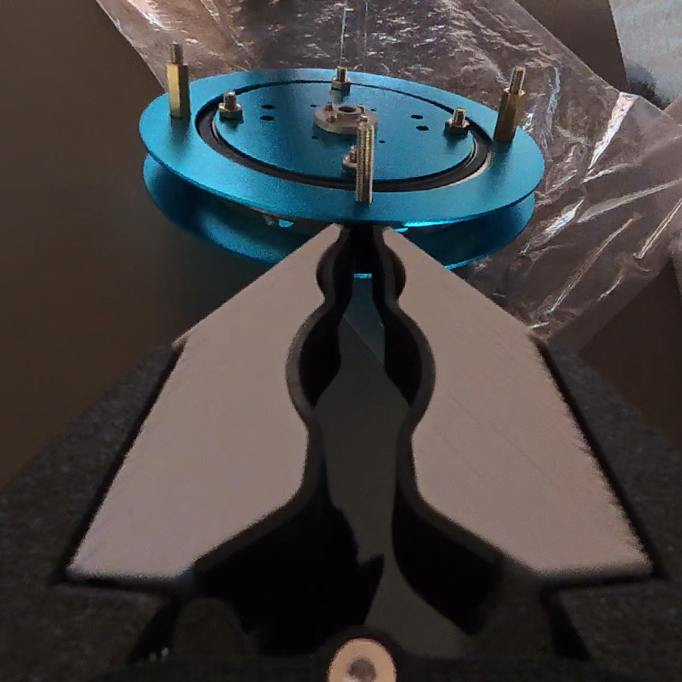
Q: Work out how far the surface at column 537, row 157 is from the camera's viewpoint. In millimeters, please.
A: 175
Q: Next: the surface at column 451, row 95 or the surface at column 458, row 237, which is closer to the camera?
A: surface at column 458, row 237
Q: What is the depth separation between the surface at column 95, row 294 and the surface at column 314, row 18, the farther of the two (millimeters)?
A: 68
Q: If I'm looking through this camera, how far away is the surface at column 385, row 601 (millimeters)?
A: 162
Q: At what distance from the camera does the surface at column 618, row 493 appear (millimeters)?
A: 72
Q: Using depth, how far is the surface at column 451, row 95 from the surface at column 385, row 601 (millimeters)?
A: 160
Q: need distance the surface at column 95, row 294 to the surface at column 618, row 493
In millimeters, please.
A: 159
